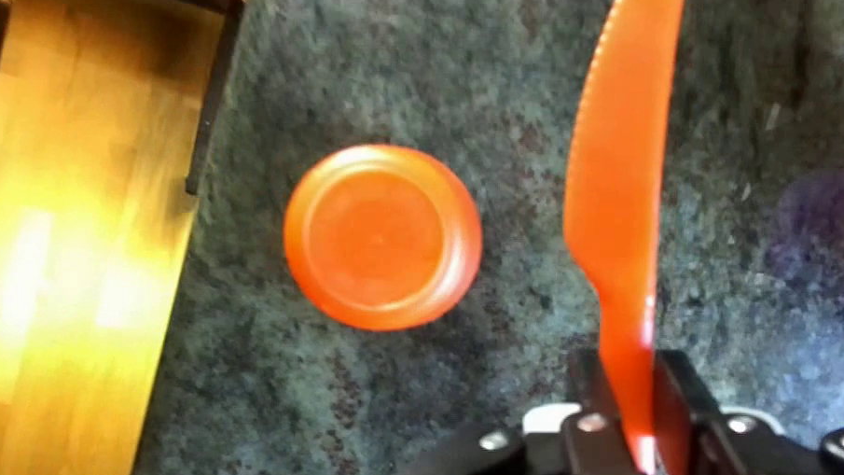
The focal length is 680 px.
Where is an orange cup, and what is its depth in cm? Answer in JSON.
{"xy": [373, 236], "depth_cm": 21.4}
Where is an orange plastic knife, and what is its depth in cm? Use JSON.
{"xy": [618, 167], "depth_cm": 15.4}
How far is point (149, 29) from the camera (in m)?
1.12
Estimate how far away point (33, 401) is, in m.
1.20
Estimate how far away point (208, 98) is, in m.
1.02
